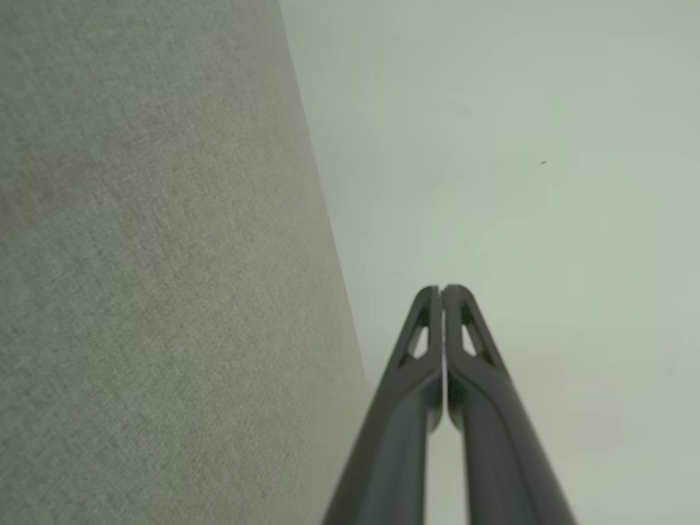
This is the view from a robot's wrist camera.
1. Which of pixel column 615, row 8 and pixel column 15, row 260 is at the greater distance from the camera?
pixel column 615, row 8
2. Figure out the depth difference between pixel column 351, row 115 and the closer pixel column 559, row 161
7.5 centimetres
3. Who's farther from the camera here, pixel column 89, row 294 or pixel column 345, row 368?
pixel column 345, row 368
4. I'm checking: pixel column 52, row 391 further than 20 centimetres from the camera? Yes or no?
no
5. Can you measure pixel column 351, row 115 to pixel column 89, row 294?
45.1 centimetres
